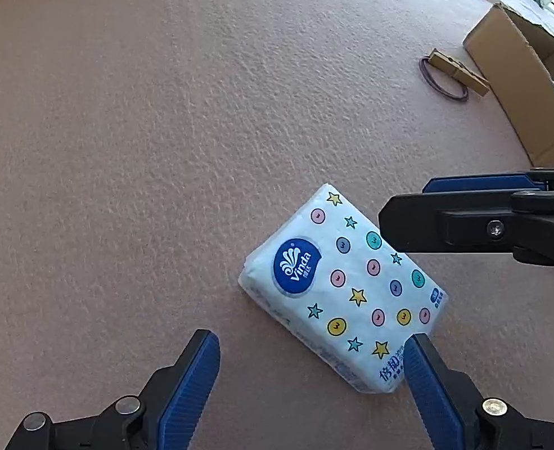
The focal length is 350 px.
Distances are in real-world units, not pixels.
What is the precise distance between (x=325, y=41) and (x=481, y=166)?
0.482ft

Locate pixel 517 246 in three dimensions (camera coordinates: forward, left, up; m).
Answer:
(0.080, -0.067, -0.005)

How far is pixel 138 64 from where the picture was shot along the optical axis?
0.584 feet

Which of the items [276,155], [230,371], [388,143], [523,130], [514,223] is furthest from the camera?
[523,130]

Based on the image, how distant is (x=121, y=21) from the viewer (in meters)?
0.19

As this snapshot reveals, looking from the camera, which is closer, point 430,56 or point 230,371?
point 230,371

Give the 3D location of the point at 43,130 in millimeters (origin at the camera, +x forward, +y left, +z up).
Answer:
(149, 125, 51)

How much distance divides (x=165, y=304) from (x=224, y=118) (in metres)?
0.10

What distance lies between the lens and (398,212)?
10.9 centimetres

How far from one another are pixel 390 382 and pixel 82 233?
0.14 meters

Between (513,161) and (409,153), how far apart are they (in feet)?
0.39

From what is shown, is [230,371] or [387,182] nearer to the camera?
[230,371]

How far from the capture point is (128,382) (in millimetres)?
119

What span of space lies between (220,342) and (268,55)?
0.17 m

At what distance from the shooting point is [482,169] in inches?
8.62

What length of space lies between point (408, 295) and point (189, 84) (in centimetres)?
15.7

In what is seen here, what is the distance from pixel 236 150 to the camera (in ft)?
0.56

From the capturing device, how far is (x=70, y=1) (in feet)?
0.62

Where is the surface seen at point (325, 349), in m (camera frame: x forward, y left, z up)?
(0.124, -0.018, -0.047)

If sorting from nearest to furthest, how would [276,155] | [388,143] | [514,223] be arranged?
[514,223] < [276,155] < [388,143]

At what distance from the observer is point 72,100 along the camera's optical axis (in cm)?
15.9

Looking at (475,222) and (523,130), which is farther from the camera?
(523,130)

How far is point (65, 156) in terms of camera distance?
0.15 m
